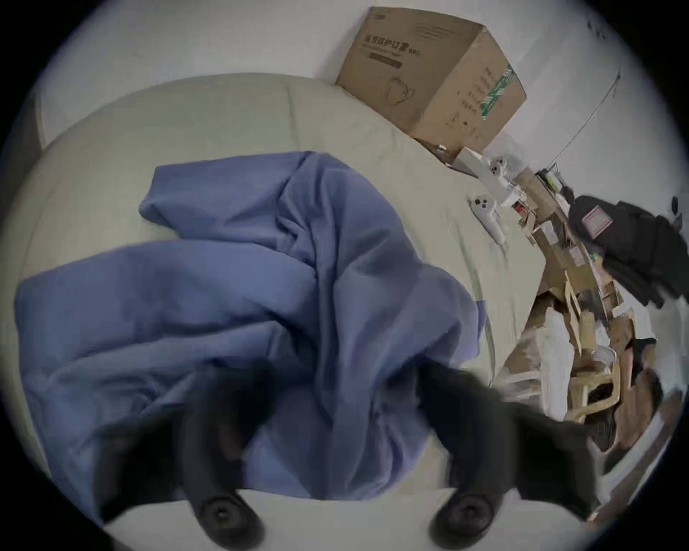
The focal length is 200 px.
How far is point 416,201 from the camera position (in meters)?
0.297

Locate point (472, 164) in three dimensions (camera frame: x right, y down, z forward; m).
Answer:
(0.507, -0.448, 0.632)

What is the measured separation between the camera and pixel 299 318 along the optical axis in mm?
127

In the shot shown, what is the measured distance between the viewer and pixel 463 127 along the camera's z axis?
0.543 m

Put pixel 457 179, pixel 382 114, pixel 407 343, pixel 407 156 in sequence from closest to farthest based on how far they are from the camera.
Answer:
pixel 407 343
pixel 407 156
pixel 457 179
pixel 382 114

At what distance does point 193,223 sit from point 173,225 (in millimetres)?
26

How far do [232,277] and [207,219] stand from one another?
6.4 cm

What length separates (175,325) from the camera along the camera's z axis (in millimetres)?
99

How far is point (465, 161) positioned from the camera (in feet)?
2.128

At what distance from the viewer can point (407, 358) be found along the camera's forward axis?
98mm

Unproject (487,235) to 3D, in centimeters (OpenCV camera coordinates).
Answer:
(30.7, -8.8, 36.7)

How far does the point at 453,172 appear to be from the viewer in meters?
0.492

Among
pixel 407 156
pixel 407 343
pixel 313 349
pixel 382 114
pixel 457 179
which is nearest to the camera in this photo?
pixel 407 343

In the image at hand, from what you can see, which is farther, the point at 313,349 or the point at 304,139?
the point at 304,139

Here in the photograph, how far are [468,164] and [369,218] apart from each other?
2.601 ft

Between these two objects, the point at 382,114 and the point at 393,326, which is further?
the point at 382,114

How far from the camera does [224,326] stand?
4.47 inches

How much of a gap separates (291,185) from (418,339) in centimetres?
16.6

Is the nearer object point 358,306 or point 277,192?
point 358,306

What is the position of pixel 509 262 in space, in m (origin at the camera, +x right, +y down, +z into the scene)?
(0.368, -0.032, 0.359)

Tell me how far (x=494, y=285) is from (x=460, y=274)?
0.096m

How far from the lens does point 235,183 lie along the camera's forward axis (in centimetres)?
15.3

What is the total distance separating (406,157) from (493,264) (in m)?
0.286
